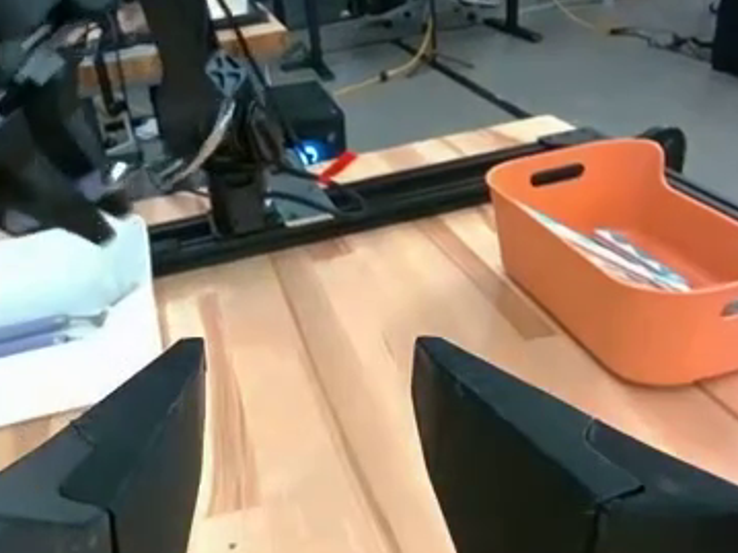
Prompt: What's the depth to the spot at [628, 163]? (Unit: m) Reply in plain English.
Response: Measured from the camera, the spot at [628, 163] is 0.560 meters away.

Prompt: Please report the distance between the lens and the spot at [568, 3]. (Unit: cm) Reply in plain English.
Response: From the viewpoint of this photo, the spot at [568, 3] is 487.0 centimeters away.

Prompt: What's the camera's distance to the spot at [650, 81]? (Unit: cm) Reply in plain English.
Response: The spot at [650, 81] has a depth from the camera of 350.4 centimeters.

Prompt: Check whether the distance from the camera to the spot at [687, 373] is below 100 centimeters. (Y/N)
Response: Y

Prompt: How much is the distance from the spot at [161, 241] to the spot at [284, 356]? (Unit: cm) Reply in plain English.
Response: The estimated distance from the spot at [284, 356] to the spot at [161, 241] is 19.7 centimeters.

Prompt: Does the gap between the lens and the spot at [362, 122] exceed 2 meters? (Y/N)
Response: Y

